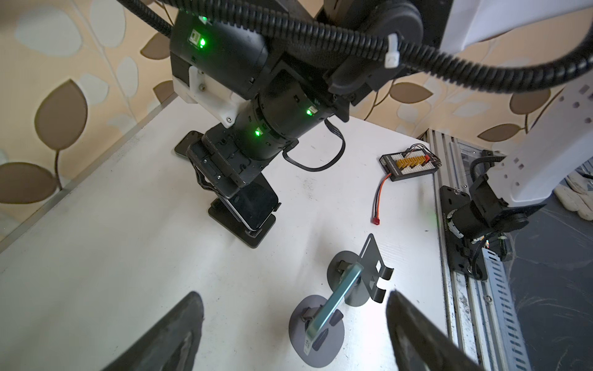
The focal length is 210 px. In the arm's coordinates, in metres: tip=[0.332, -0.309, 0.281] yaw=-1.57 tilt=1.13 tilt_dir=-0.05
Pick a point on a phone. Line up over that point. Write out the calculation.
Phone: pixel (253, 205)
Spot straight below the gripper: (273, 338)
Gap right in the picture ≈ -0.044 m
Gap up in the picture ≈ 0.153 m
Picture right, in the arm's axes = (cos(yaw), sin(yaw)) = (cos(-1.57), sin(-1.57)) = (0.001, -1.000)
Picture up, in the arm's axes = (-sin(yaw), cos(yaw)) = (1.000, 0.001)
Move = gap right × picture right + gap up × picture up = -0.044 × (0.001, -1.000) + 0.153 × (1.000, 0.001) = (0.153, 0.044) m
Target = tip + move = (0.332, -0.309) + (0.153, 0.044) = (0.485, -0.265) m
Distance to move = √(0.153² + 0.044²) = 0.159 m
Lined up before the move (within 0.02 m)? 0.159 ≥ 0.02, so no
